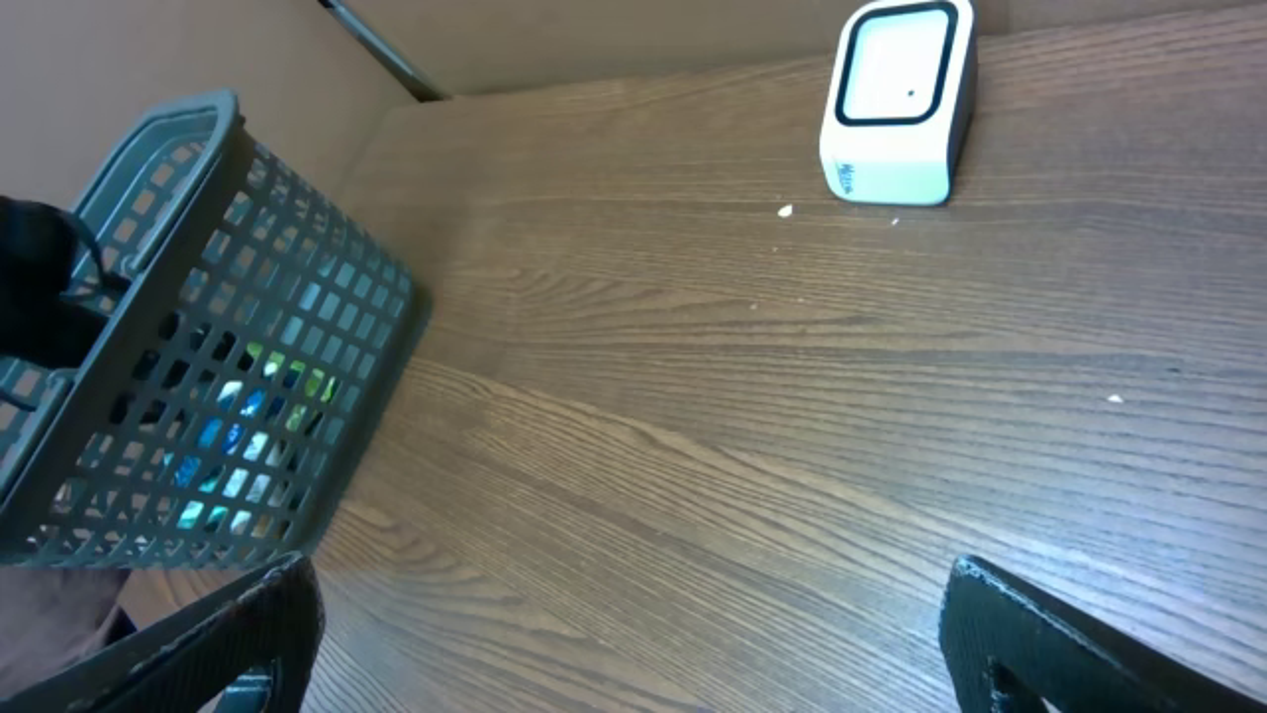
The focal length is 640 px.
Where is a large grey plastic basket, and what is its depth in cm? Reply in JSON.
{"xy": [183, 454], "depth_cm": 54.8}
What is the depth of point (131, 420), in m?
0.51
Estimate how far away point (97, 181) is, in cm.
68.0
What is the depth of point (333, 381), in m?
0.65
